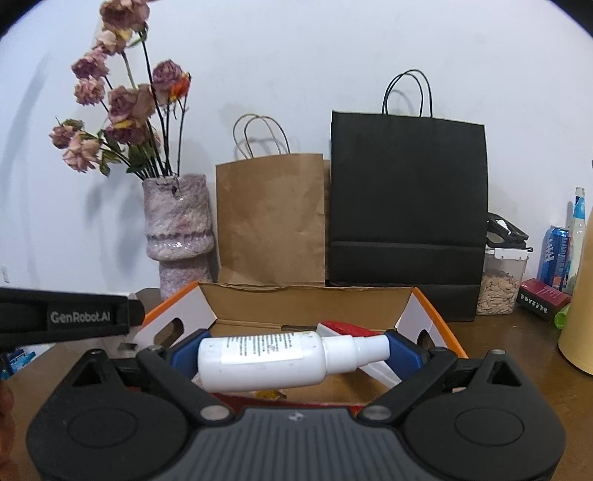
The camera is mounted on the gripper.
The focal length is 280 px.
The estimated depth of the surface at 223,119 from the camera is 0.478 m.
Of the white spray bottle @ 274,355 and the surface at 418,121, the one farther from the camera is the surface at 418,121.
The distance from the camera to the surface at 396,64 is 0.395 m.
The distance from the camera to the surface at 196,61 comes out to 0.443 m.
The real-world distance between the surface at 196,61 and the white spray bottle @ 274,355 is approximately 0.623 m.
Measured point to point, the surface at 223,119 and the surface at 396,64 are 0.360 m apart.
